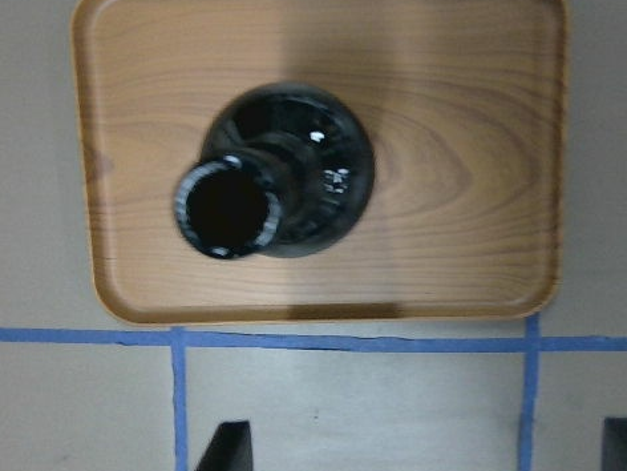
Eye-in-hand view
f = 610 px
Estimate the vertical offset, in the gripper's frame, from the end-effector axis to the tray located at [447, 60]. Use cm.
up 13.2 cm

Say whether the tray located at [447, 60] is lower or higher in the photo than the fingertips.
higher

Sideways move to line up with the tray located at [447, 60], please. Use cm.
right 3.3 cm

